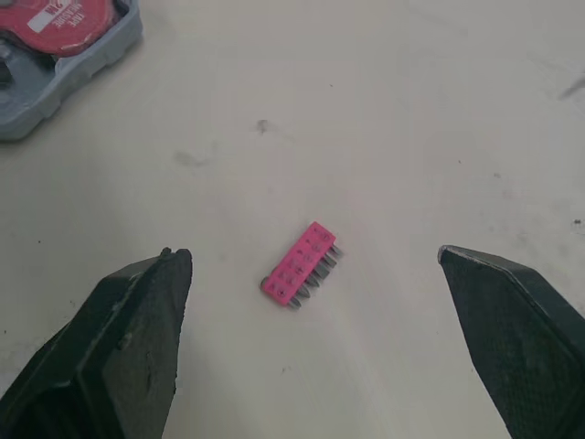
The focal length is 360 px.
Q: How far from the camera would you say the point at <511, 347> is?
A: 7.0 cm
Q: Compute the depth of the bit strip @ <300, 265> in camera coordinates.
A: 18.5 cm
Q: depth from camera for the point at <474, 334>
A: 8.5 cm
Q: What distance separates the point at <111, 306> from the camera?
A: 6.3 cm
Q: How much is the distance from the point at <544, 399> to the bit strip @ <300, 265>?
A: 13.0 cm
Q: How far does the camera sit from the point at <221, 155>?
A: 21.8 cm
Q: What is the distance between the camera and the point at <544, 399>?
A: 6.2 cm
